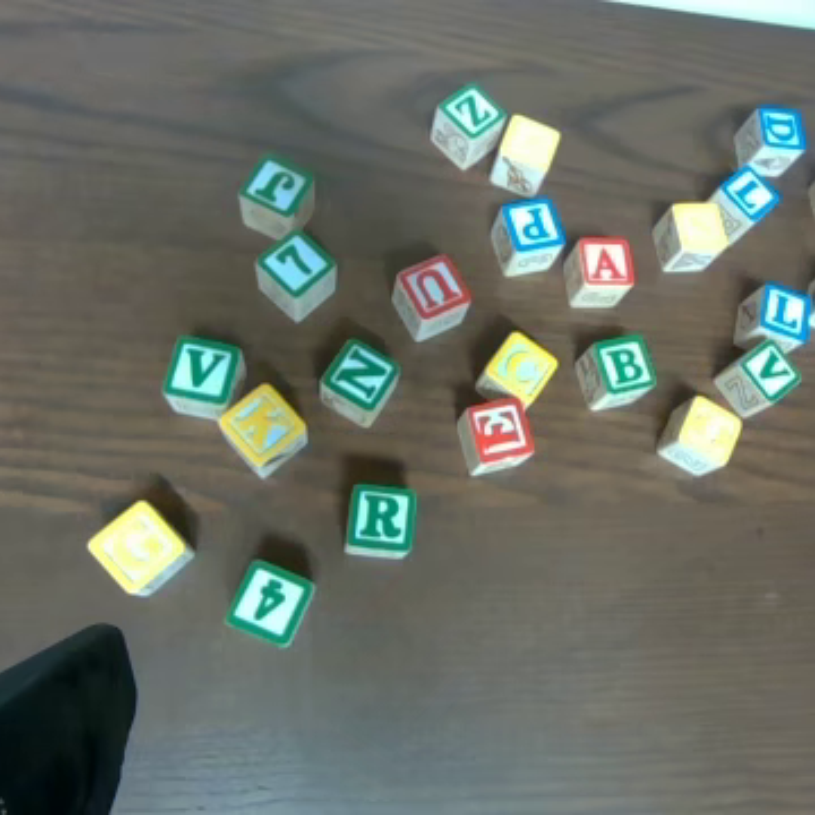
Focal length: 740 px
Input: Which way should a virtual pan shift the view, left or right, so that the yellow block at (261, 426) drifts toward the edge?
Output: right
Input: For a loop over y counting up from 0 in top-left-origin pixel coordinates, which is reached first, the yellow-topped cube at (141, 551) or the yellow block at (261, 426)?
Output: the yellow block
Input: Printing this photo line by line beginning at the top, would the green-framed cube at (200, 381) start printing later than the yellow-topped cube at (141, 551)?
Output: no
